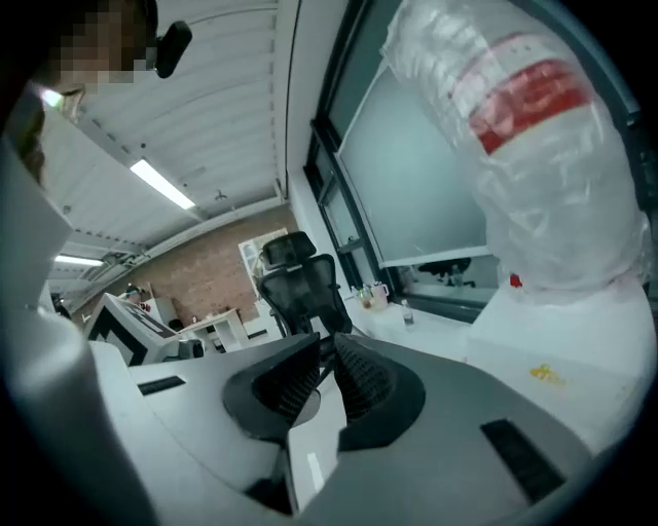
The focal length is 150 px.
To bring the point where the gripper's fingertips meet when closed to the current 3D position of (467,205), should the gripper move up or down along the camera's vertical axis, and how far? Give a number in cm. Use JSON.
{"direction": "up", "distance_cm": 31.8}

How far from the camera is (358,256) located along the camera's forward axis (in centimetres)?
217.1

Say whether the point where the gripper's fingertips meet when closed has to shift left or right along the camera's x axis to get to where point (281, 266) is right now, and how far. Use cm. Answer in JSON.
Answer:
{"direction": "left", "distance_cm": 27.8}

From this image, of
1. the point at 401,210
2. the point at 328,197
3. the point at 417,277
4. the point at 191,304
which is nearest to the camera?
the point at 401,210

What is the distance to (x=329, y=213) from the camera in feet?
7.63

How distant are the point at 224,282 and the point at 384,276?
3.09 meters

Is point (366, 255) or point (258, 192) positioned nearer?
point (366, 255)

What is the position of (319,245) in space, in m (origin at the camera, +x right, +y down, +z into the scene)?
(-0.142, -0.231, 2.375)

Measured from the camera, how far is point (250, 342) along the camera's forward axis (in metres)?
2.73

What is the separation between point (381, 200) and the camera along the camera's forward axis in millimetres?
1172

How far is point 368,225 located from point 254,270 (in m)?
2.42

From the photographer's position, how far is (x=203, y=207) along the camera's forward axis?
251.1 centimetres

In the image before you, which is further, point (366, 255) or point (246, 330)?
point (246, 330)

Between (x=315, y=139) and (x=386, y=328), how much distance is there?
7.785ft

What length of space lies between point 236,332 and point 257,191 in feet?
9.61

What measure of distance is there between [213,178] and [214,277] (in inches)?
78.19

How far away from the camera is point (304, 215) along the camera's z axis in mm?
2383

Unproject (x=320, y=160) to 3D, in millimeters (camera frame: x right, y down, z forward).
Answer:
(-121, -1477, 2065)

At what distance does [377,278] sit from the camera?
58.96 inches

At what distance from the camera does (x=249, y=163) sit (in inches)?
83.56

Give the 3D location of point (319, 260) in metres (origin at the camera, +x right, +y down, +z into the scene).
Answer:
(-0.059, 0.004, 0.982)

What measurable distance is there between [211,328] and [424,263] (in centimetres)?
379.7

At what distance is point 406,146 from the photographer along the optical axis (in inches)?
29.29

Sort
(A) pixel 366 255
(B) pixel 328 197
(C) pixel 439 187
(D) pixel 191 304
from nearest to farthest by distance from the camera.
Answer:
(C) pixel 439 187, (A) pixel 366 255, (B) pixel 328 197, (D) pixel 191 304

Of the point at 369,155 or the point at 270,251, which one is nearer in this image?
the point at 270,251

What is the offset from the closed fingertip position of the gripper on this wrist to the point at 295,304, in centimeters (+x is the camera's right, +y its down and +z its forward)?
(-20.8, 24.1, 87.0)

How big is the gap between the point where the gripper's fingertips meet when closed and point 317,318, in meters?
0.93
